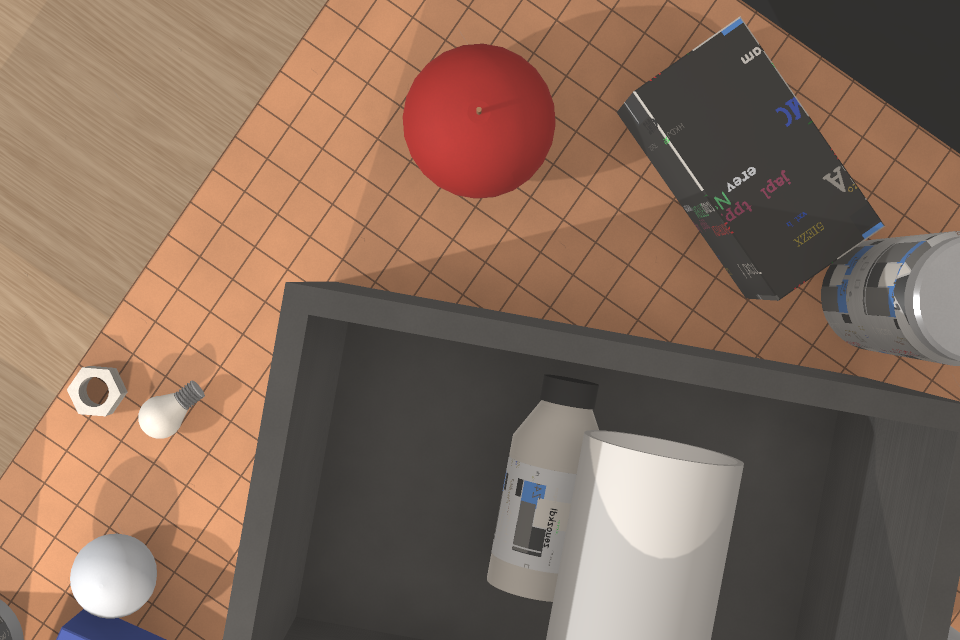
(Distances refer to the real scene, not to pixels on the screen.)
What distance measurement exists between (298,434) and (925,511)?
0.28 m

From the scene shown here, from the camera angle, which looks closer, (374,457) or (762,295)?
(762,295)

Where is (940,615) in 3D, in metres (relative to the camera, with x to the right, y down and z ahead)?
(0.194, 0.124, 0.512)

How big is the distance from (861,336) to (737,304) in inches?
3.00

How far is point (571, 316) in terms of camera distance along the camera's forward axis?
0.68 m

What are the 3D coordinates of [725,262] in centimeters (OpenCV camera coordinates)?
(13.4, -3.1, 66.4)

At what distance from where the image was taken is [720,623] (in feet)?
2.23

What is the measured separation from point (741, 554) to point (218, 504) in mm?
294

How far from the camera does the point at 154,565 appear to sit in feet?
2.17

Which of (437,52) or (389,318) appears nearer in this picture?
(389,318)

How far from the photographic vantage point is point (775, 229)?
600 mm

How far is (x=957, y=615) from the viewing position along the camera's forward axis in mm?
683

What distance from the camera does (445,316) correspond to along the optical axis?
0.51 meters

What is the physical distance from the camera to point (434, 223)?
2.219 ft

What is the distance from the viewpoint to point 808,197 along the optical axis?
23.62 inches

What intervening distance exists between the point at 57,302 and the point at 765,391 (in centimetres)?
109.2

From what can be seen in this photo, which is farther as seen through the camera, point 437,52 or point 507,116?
point 437,52
